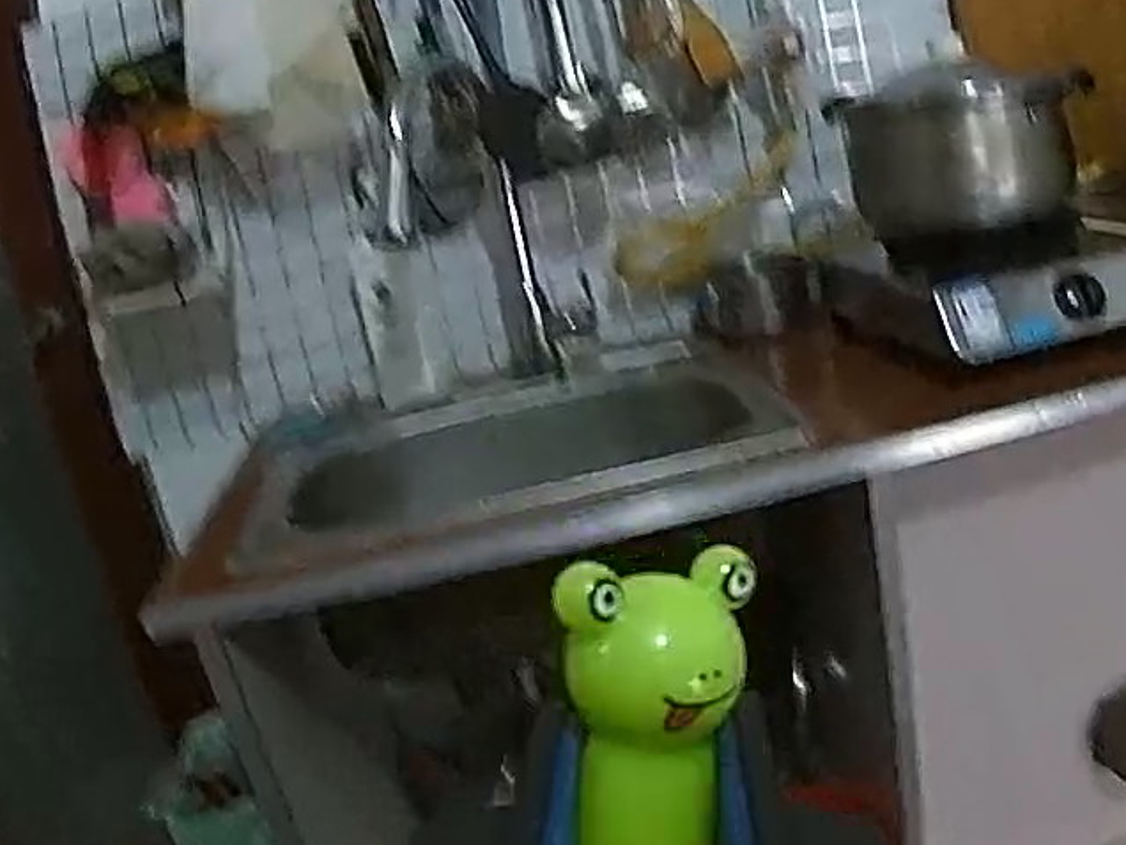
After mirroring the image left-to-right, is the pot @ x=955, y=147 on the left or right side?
left

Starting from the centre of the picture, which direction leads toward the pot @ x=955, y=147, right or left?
right

